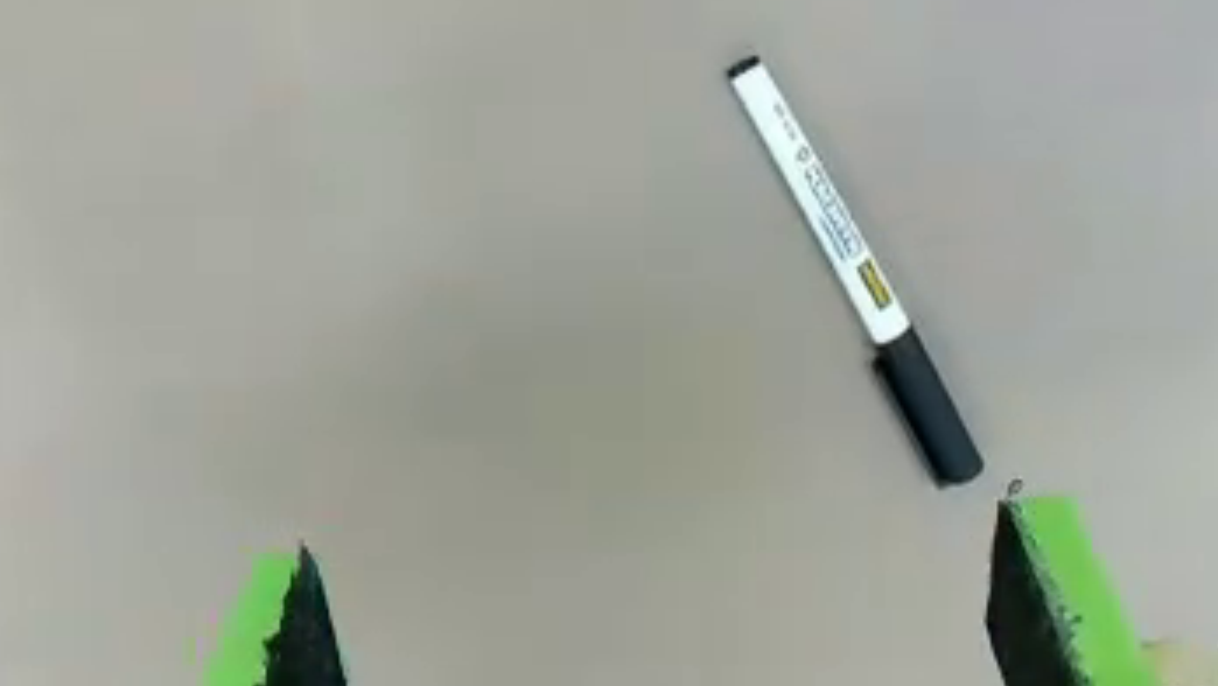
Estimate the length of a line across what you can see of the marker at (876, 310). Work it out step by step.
Real span ~ 13.6 cm
Edge pixels: (750, 61), (962, 480)
Apparent span = sqrt((962 - 750)**2 + (480 - 61)**2) = 470 px
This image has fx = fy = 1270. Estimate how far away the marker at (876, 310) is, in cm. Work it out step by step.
Distance from the camera = focal length * real span / apparent span = 1270 * 13.6 / 470 = 36.7 cm
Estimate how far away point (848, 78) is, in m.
0.349
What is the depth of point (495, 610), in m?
0.373
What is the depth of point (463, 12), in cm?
35.2
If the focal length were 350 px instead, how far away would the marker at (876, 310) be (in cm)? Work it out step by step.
Distance from the camera = focal length * real span / apparent span = 350 * 13.6 / 470 = 10.1 cm
